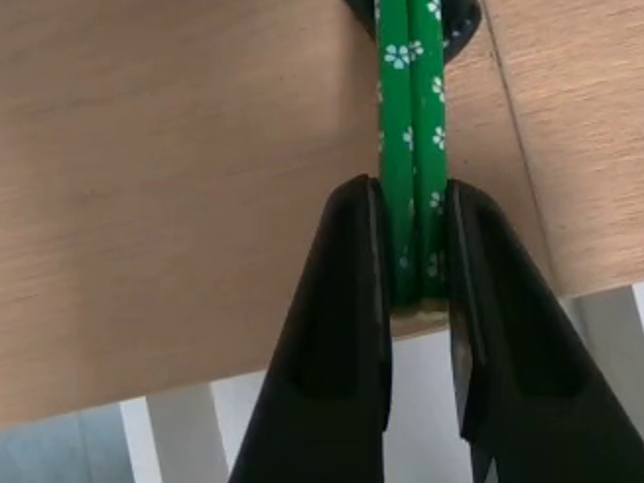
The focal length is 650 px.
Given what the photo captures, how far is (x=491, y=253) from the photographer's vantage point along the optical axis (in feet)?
0.346

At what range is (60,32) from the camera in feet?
0.482

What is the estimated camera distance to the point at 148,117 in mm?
143

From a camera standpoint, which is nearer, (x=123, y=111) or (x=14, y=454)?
(x=123, y=111)

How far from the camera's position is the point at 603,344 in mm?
444

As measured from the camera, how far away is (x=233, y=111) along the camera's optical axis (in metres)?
0.141

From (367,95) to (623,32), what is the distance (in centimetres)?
5.6

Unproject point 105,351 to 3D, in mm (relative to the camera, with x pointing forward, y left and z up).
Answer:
(142, 46, -23)

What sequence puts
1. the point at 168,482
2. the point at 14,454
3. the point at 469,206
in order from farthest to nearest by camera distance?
the point at 14,454
the point at 168,482
the point at 469,206

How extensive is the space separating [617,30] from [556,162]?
31 mm

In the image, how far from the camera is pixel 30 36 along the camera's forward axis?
14.8 centimetres

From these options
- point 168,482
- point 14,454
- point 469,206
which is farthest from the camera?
point 14,454

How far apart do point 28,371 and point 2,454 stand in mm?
951

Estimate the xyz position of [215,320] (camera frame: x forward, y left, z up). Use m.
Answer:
(0.139, 0.022, -0.017)

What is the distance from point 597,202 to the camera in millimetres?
131

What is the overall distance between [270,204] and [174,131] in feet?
0.088

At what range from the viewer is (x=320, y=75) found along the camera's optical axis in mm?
140

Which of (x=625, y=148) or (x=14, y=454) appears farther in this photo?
(x=14, y=454)

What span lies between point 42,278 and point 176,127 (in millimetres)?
44

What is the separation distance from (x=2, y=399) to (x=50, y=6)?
0.087 metres

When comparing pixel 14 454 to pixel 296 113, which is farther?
pixel 14 454

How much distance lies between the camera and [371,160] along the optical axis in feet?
0.457

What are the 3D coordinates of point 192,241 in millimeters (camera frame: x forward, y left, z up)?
(140, 28, 0)
